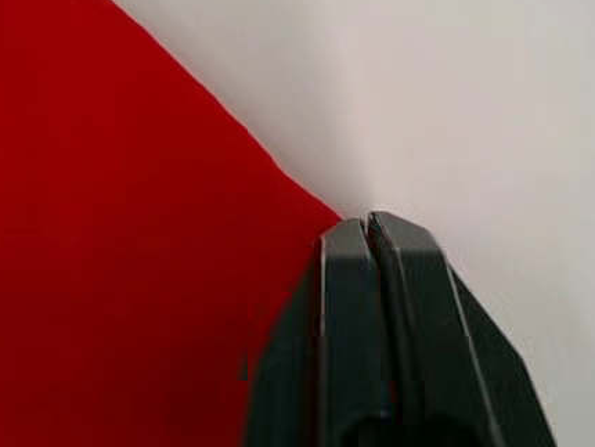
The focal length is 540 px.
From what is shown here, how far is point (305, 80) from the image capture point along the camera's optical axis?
12.1 centimetres

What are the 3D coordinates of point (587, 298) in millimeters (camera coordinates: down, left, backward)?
(15, -58, -105)

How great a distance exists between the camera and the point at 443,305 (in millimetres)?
65

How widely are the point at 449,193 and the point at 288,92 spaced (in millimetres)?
42

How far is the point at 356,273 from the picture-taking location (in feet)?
0.23

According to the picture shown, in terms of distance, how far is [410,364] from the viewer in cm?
6.1

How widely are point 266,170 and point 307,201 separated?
0.033 ft

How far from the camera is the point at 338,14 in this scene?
0.13 m

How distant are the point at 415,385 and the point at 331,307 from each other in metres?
0.01

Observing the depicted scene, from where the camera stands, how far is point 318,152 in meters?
0.12

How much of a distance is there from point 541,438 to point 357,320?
2.3 cm

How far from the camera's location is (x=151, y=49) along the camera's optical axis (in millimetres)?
111

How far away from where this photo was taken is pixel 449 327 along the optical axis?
0.06 metres

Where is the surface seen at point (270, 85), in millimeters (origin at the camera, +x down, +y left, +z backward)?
(-31, 6, -121)

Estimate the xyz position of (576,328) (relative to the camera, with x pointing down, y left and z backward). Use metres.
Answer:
(0.021, -0.054, -0.104)

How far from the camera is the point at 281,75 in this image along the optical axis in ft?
0.40

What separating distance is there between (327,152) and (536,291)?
0.05m

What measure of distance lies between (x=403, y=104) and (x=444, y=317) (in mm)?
67
